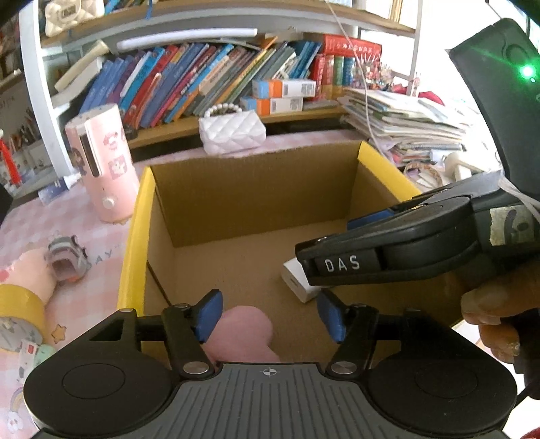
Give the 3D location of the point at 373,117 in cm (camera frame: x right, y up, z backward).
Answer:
(21.3, 24.1, -45.6)

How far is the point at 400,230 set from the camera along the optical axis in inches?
3.24

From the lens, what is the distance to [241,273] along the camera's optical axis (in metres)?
0.28

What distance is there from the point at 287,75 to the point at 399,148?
328 millimetres

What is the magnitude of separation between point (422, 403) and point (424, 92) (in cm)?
92.6

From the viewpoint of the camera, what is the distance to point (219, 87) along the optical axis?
51.9cm

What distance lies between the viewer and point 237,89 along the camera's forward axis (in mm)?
530

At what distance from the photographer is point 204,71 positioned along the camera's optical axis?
1.549ft

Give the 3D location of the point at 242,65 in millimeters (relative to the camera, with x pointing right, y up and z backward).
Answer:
(-69, 399, -499)

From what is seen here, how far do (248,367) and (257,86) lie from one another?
1.919ft

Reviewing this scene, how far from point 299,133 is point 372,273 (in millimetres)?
536

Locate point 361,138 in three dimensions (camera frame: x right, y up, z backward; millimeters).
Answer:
(225, 237, -570)

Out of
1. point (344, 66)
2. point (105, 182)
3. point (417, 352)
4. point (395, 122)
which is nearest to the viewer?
point (417, 352)

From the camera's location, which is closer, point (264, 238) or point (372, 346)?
point (372, 346)

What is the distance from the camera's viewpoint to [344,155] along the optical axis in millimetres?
272

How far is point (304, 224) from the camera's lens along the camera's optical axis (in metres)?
0.34

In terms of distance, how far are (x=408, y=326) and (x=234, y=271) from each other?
22.5 centimetres

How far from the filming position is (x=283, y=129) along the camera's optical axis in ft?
1.94

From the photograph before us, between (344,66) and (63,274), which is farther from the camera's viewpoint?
(344,66)

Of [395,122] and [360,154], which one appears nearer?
[360,154]

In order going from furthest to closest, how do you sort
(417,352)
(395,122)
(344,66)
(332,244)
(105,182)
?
(344,66) → (395,122) → (105,182) → (332,244) → (417,352)

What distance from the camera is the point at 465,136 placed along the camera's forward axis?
484mm

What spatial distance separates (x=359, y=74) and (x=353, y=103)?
0.13 meters
